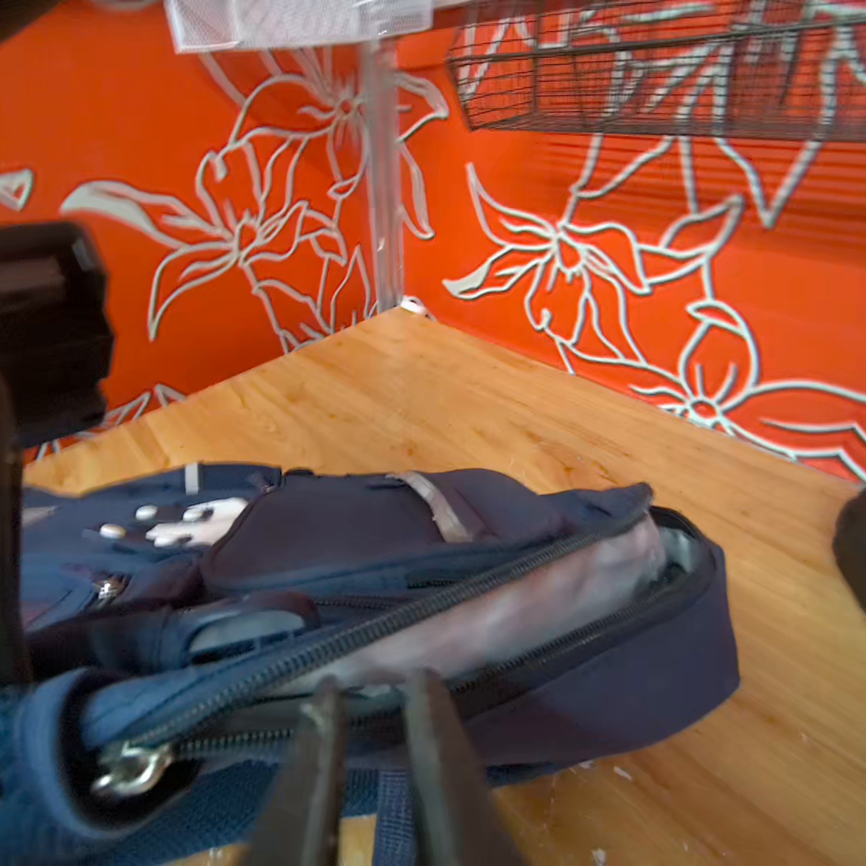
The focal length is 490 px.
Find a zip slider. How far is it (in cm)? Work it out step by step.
Location: (131, 765)
Opposite edges: (131, 796), (134, 744)
Apparent size = sqrt((134 - 131)**2 + (796 - 744)**2) = 52 px
Physical size ~ 1.1 cm
Depth = focal length * physical size / apparent size = 490 * 1.1 / 52 = 10.4 cm
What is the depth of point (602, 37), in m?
0.477
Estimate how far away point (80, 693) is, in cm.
10.0
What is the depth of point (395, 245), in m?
0.819
